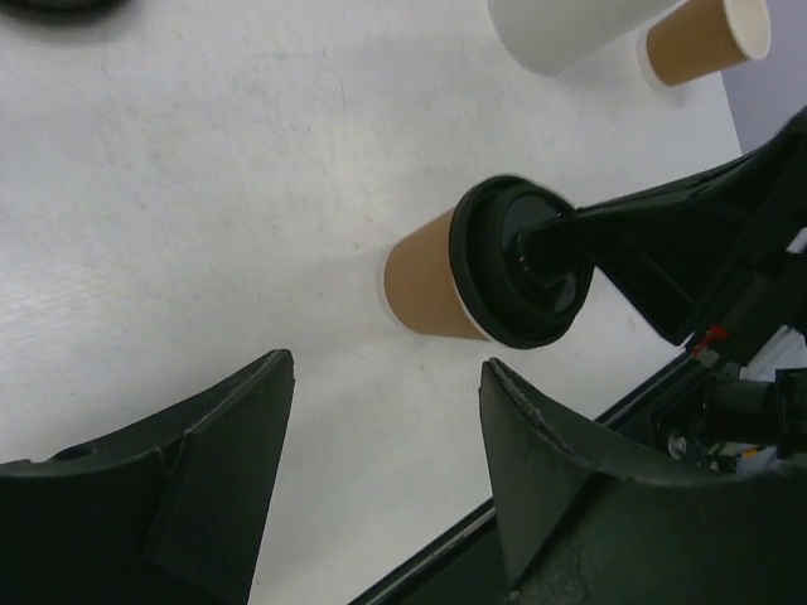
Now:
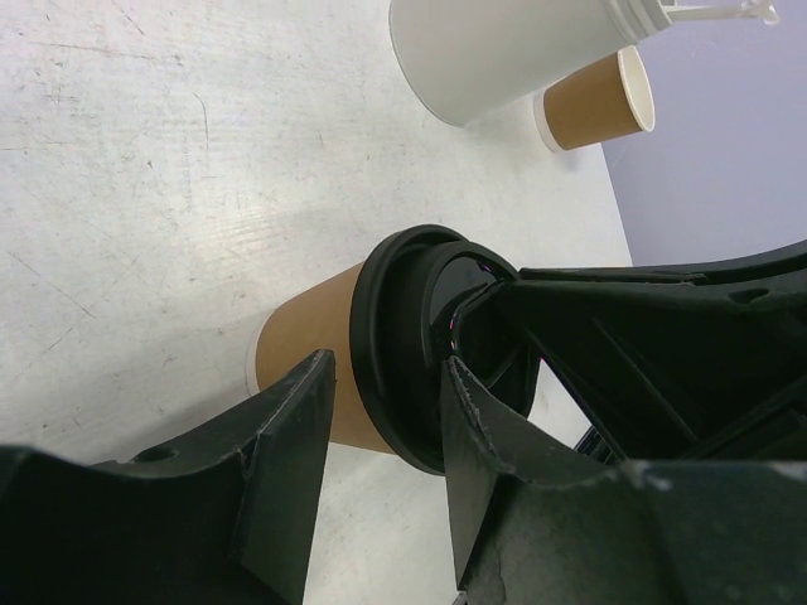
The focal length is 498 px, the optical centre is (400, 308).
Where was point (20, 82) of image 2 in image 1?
[235, 85]
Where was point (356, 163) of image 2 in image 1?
[456, 118]
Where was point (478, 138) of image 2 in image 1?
[572, 85]
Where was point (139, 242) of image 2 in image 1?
[304, 184]
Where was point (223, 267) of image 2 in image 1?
[357, 201]
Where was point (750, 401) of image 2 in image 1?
[713, 268]
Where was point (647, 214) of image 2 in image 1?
hidden
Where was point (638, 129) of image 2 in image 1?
[744, 58]
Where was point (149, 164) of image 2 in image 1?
[308, 130]
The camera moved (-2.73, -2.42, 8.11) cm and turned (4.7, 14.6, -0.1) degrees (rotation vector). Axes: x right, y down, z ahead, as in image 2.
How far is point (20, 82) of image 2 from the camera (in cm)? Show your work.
Match in image 1: (235, 85)
Lens distortion: small
Without the rotation = (235, 85) rotated by (-4.7, -14.6, 0.1) degrees = (87, 107)
Disparity in x = 87 - 20 = 67 px
Pixels from centre = 87 - 400 = -313 px
Depth = (focal length * move right - pixels from centre * move ahead) / disparity = (498 * (-2.73) - (-313) * 8.11) / 67 = (-1359.54 - (-2538.43)) / 67 = 1178.89 / 67 = 17.6 cm
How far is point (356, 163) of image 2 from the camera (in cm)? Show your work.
Match in image 1: (456, 118)
Lens distortion: small
Without the rotation = (456, 118) rotated by (-4.7, -14.6, 0.1) degrees = (329, 163)
Disparity in x = 329 - 356 = -27 px
Pixels from centre = 329 - 400 = -71 px
Depth = (focal length * move right - pixels from centre * move ahead) / disparity = (498 * (-2.73) - (-71) * 8.11) / (-27) = (-1359.54 - (-575.81)) / (-27) = -783.73 / (-27) = 29.0 cm
